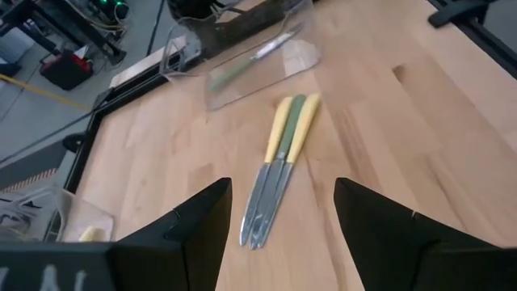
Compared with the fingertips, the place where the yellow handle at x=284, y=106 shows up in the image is higher.
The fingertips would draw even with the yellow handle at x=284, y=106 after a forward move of 29.5 centimetres.
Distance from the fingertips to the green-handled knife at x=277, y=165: 23.7 centimetres.
